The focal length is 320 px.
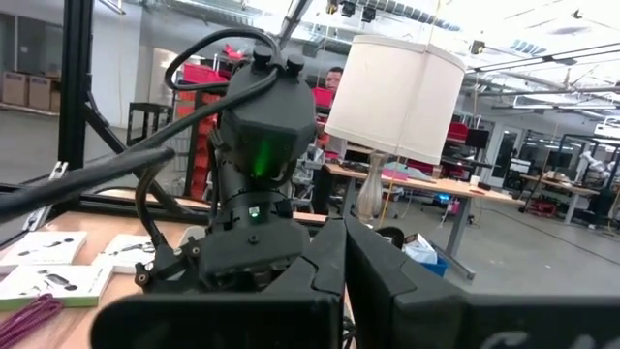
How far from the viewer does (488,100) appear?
16.907 feet

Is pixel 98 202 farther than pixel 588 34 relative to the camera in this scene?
No

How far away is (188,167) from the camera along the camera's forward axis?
2419 millimetres

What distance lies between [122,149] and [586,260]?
16.126 ft

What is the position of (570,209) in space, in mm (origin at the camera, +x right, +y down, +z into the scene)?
(4214, 555, 5054)

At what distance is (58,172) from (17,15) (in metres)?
5.377

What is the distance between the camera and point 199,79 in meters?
2.472

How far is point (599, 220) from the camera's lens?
16.184 ft

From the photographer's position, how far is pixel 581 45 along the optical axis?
399.7 centimetres

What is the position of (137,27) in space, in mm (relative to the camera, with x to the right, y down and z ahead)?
(-2451, -2079, 4356)

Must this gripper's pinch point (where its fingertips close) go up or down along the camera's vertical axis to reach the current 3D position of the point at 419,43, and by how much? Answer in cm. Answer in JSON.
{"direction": "up", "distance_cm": 25.2}

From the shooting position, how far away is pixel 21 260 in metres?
0.453

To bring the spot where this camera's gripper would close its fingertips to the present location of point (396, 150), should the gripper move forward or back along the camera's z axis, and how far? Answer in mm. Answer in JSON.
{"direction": "forward", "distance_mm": 457}

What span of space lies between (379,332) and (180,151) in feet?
8.953

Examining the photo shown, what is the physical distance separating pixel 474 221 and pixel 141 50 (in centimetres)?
531.3

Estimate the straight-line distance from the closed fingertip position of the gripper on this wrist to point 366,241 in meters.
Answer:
0.027

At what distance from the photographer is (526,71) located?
470.4 centimetres

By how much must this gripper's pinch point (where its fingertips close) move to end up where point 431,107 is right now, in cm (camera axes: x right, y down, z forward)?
(21.1, -14.5, 46.8)

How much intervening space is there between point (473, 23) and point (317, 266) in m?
4.816

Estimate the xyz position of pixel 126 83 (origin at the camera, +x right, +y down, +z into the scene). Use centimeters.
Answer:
(-261.4, -129.7, 438.5)

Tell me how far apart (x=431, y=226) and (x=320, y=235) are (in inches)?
151.87

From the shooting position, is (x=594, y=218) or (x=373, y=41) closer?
(x=373, y=41)

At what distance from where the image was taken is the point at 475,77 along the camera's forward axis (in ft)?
16.127

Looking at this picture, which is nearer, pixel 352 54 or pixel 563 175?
pixel 352 54

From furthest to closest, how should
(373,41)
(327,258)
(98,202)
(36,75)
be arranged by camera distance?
1. (36,75)
2. (98,202)
3. (373,41)
4. (327,258)

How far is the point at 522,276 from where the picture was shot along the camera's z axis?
289.9 cm

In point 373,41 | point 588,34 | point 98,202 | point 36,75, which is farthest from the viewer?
point 36,75
